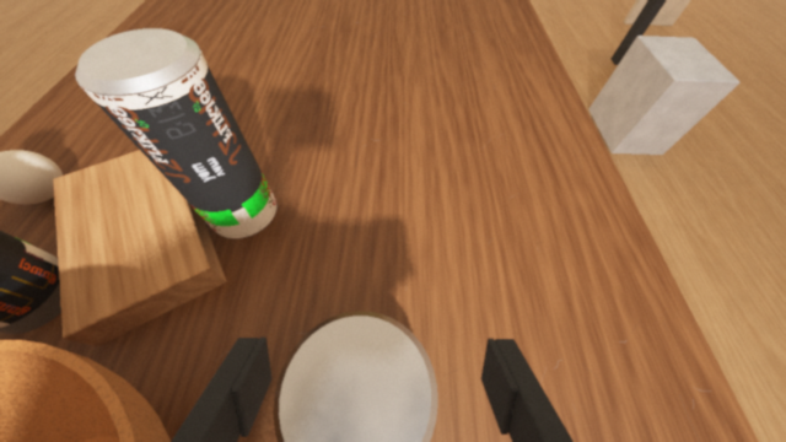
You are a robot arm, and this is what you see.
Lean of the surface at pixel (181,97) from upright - 0 deg
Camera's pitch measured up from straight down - 33 deg
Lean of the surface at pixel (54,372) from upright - 18 deg
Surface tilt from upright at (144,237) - 90 deg
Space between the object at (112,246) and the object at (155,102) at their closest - 0.4 cm
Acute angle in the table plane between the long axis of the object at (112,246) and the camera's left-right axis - 57 deg
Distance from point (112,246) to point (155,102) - 12.9 cm
